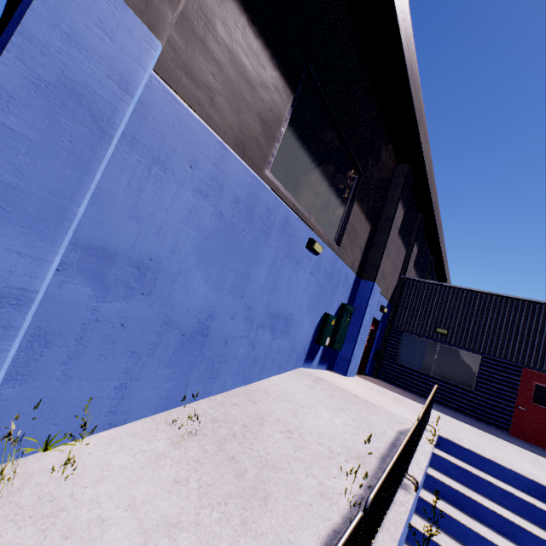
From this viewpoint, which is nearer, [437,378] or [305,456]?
[305,456]

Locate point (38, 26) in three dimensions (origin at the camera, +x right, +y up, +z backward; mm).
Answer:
(-1950, 2050, -2273)

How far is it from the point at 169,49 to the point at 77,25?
4.49ft

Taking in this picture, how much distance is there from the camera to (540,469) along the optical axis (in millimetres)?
5871

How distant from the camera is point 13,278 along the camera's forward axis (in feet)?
8.00

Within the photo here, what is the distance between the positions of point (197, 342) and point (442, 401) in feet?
36.7

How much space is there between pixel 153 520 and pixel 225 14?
6.53 m

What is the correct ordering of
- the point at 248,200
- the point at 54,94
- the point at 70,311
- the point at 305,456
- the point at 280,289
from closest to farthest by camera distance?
the point at 54,94, the point at 70,311, the point at 305,456, the point at 248,200, the point at 280,289

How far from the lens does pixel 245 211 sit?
201 inches

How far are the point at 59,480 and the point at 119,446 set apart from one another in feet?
2.31

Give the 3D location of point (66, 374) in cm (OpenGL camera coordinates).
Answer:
(-253, -125, -334)

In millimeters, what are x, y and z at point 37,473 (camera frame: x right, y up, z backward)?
(-2589, -2205, -2996)

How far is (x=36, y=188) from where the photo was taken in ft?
8.02

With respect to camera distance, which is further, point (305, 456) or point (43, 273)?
point (305, 456)

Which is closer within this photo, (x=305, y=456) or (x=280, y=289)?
(x=305, y=456)

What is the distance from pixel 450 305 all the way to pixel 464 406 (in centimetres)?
404

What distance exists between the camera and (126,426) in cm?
401

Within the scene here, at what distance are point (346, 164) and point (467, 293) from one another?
8.42 meters

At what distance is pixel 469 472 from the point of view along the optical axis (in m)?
4.93

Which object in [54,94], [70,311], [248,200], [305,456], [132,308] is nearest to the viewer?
[54,94]

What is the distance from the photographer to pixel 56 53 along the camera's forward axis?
2387 mm

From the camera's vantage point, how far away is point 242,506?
3.13m

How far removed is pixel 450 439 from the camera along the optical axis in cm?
560
